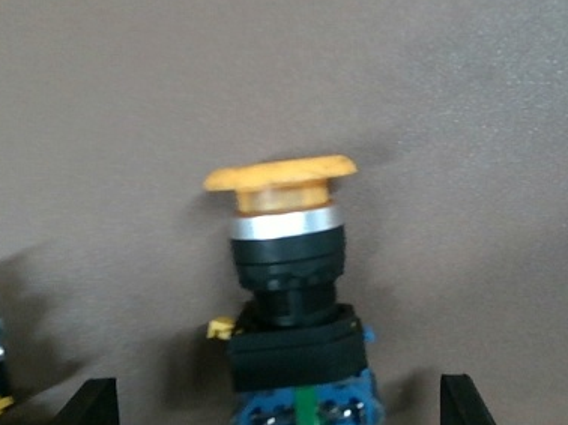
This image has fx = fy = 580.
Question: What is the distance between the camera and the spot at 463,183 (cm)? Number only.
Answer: 16.8

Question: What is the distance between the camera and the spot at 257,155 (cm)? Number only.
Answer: 17.3

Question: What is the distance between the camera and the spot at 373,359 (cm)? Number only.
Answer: 17.1

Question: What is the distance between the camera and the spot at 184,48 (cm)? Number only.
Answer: 17.4

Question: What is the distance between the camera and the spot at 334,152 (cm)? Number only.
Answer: 17.1

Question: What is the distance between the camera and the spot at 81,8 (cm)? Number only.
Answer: 17.6

